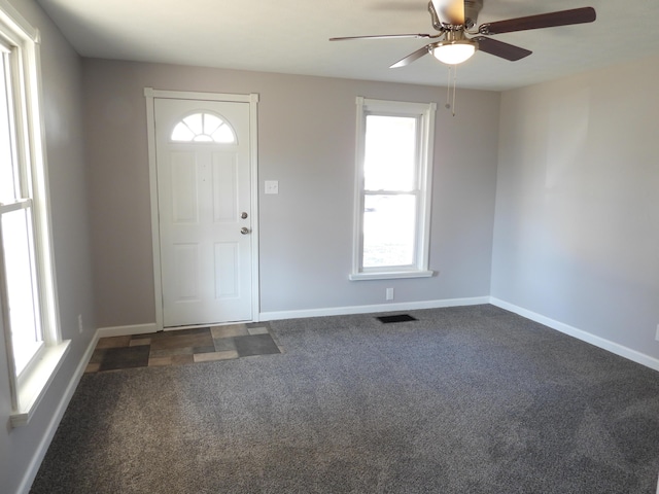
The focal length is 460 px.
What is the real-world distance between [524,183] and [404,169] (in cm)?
120

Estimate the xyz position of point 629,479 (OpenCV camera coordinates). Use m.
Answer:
(1.40, 1.08, 2.17)

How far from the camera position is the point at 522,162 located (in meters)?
4.63

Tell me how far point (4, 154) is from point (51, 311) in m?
0.88

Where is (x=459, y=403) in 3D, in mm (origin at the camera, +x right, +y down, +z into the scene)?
(805, 970, 2873)

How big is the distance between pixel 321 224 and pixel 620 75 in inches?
107

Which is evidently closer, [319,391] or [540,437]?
[540,437]

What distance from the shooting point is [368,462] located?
7.43 feet

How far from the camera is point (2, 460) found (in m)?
1.74

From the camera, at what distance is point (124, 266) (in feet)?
13.0

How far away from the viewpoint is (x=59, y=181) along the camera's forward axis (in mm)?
2799

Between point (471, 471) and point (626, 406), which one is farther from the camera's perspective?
point (626, 406)

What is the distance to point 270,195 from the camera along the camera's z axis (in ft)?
14.0

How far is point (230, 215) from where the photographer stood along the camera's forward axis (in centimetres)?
419

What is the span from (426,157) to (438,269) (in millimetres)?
1170

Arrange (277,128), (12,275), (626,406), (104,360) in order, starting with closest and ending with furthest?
1. (12,275)
2. (626,406)
3. (104,360)
4. (277,128)

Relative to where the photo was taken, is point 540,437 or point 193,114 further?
point 193,114

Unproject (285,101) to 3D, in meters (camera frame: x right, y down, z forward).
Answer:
(-0.39, -1.31, 4.18)

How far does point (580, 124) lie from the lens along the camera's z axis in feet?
12.9

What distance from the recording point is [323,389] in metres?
3.03

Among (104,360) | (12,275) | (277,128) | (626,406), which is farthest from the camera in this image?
(277,128)

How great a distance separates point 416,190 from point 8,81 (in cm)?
355

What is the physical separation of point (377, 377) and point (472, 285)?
7.46 feet
